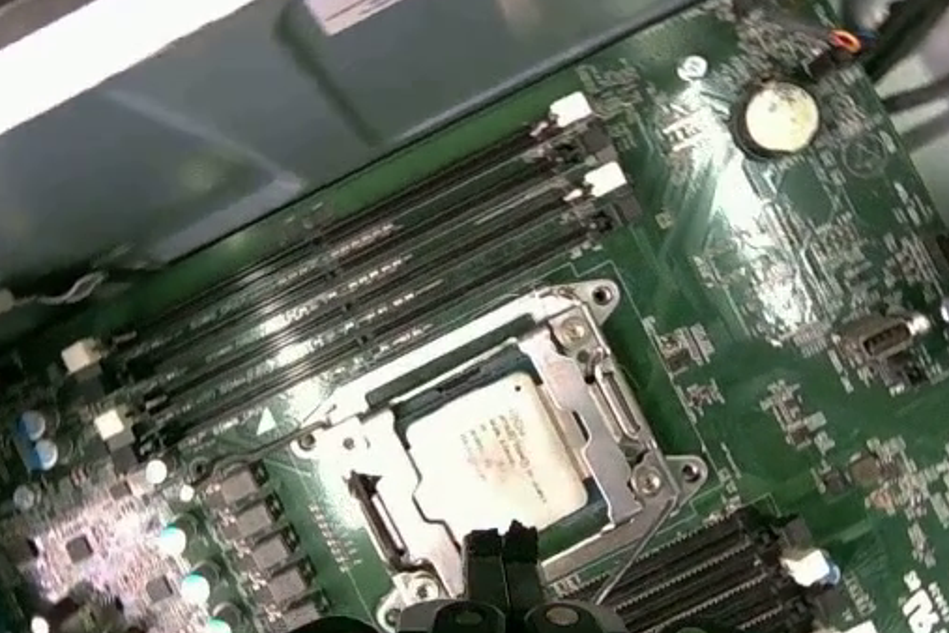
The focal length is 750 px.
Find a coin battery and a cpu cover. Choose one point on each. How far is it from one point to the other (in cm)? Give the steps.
Coin battery: pixel (777, 117), depth ≈ 20.5 cm
Cpu cover: pixel (337, 450), depth ≈ 21.0 cm
Difference across the image ≈ 15.4 cm
Depth difference = 21.0 - 20.5 = 0.5 cm
Distance = √(difference across the image² + depth difference²) = √(15.4² + 0.5²) = 15.4 cm
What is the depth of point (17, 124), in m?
0.066
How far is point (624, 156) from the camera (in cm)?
21.1
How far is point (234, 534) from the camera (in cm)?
21.3
